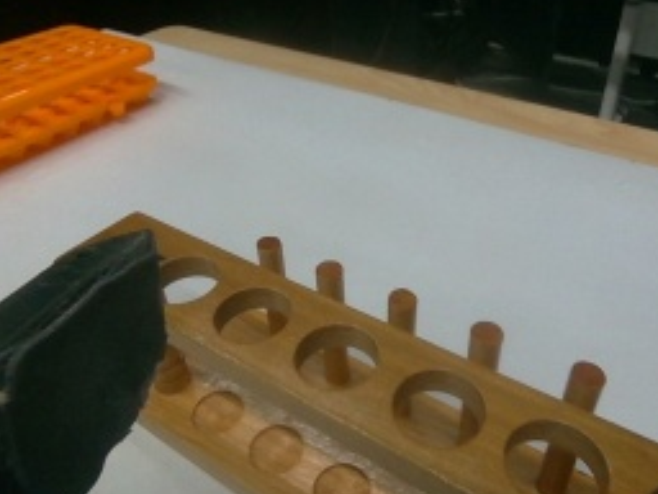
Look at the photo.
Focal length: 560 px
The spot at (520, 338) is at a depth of 0.258 metres.
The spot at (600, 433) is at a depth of 0.126 metres.
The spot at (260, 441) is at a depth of 0.208 metres.
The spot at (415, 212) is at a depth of 0.343 metres.
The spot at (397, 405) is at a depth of 0.141 metres.
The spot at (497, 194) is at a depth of 0.352 metres.
